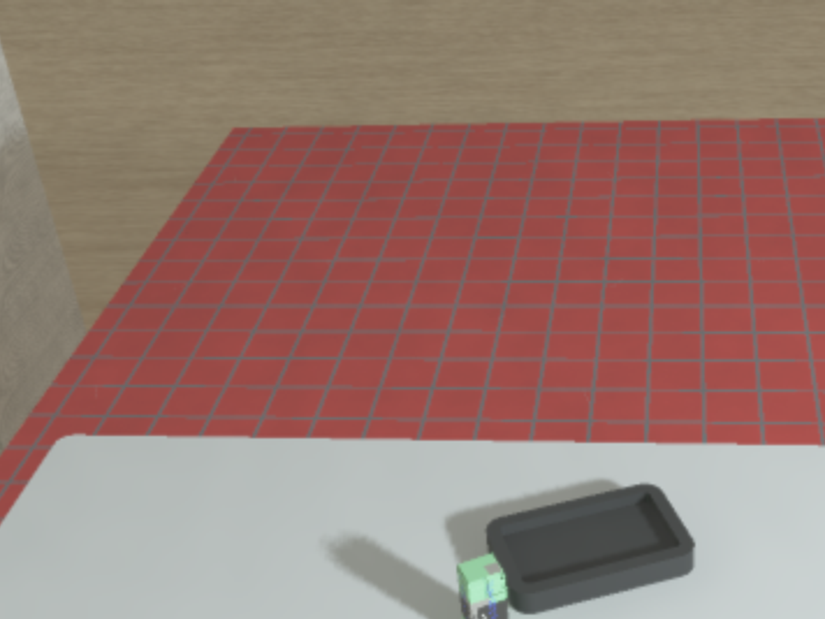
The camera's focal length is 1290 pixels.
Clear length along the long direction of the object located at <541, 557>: 10.1 cm
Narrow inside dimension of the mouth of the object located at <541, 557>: 5.7 cm
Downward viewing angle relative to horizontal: 30°
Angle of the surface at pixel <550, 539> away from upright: 90°
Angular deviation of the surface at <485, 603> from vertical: 0°
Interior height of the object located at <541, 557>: 0.8 cm
